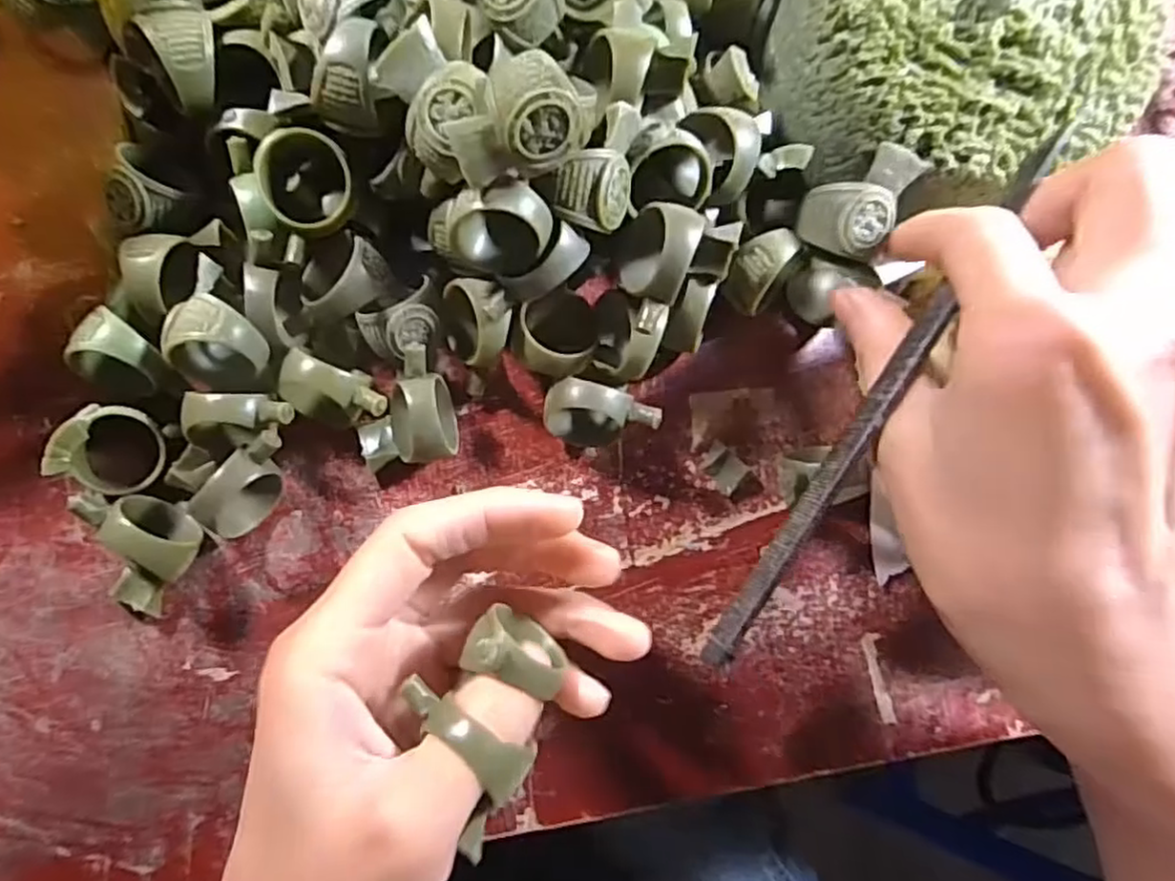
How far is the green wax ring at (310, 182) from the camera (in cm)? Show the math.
Endpoints: (305, 127), (306, 239)
Physical size ≈ 3.0 cm
Size in pixels = √((306 − 305)² + (239 − 127)²) = 112 px
Focal length ≈ 700 px
Distance from the camera = focal length × physical size / size in pixels = 700 × 3.0 / 112 = 18.8 cm
